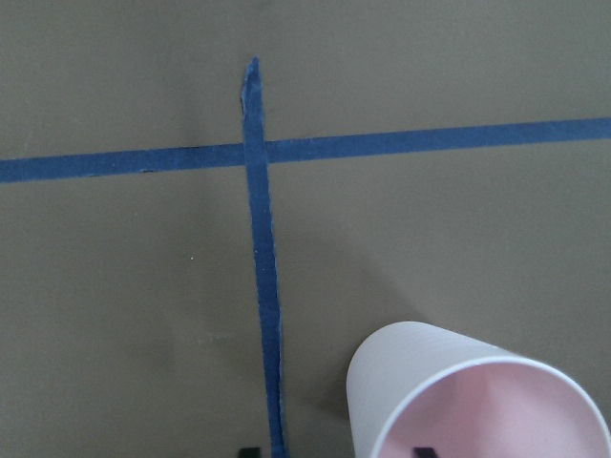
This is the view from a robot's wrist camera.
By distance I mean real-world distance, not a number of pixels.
**Now find how far the point at <170, 168> is from the point at <427, 364>. Round it. Write numbers in words.**
Fourteen centimetres

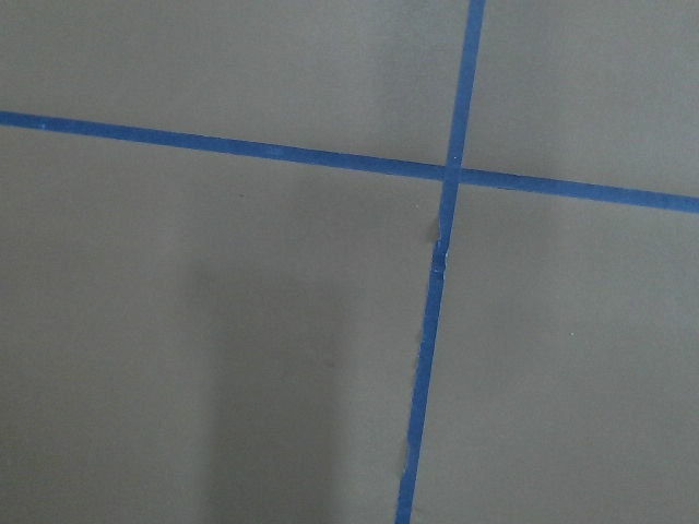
**Now find how far the point at <529, 251> is from the point at <530, 402>. Round it. Write numbers in words.**
Ten centimetres

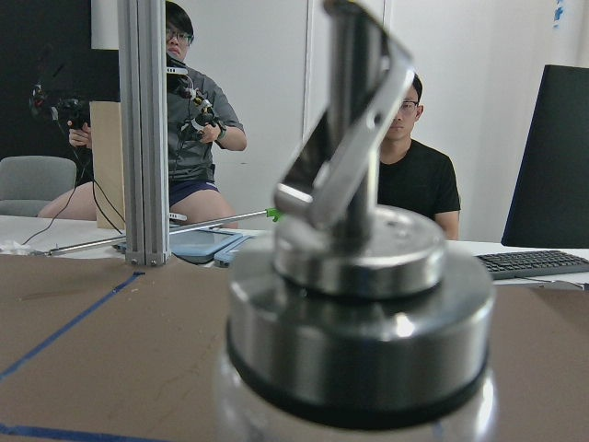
**Now find how far the point at <162, 224> is from the point at <361, 309>. Round it. Write numbers in words.**
Fifty-five centimetres

